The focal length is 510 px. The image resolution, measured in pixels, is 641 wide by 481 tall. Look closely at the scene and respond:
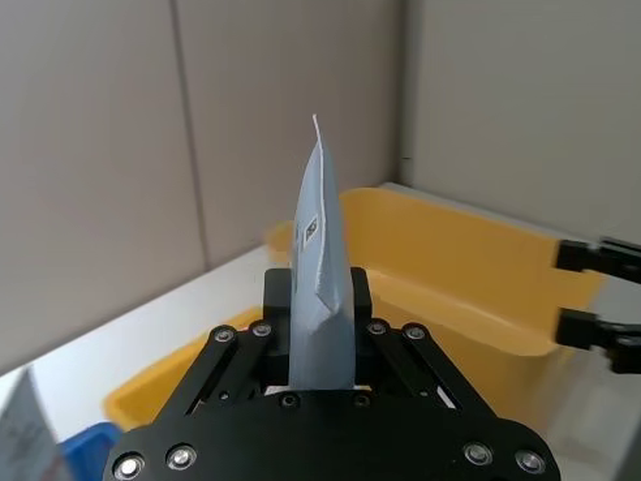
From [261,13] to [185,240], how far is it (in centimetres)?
28.6

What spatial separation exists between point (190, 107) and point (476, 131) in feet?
1.391

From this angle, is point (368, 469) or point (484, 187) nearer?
point (368, 469)

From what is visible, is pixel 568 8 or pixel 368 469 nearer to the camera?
pixel 368 469

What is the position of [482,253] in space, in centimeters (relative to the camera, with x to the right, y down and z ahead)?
(17.5, 1.4, 56.5)

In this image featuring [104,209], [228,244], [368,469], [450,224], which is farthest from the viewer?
[228,244]

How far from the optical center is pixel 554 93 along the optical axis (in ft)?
2.196

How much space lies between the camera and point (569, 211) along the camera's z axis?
717 mm

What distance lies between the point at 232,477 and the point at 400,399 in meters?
0.043

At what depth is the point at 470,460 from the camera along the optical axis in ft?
0.366

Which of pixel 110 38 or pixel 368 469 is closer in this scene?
pixel 368 469

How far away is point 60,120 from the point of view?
45.5cm

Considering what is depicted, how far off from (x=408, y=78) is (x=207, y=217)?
397 mm

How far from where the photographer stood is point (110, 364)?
19.98 inches

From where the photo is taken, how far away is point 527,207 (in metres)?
0.757

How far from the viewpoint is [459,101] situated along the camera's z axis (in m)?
0.760

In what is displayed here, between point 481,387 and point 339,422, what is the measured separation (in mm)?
319

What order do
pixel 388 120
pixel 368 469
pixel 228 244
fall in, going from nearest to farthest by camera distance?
pixel 368 469, pixel 228 244, pixel 388 120

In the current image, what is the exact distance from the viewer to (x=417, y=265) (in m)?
0.614

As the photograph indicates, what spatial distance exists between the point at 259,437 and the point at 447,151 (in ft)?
2.449

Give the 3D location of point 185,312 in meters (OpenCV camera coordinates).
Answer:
(-0.155, 0.082, 0.587)

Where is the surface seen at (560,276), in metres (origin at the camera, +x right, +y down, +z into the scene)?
(0.239, 0.036, 0.523)

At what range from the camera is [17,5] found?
0.399 metres
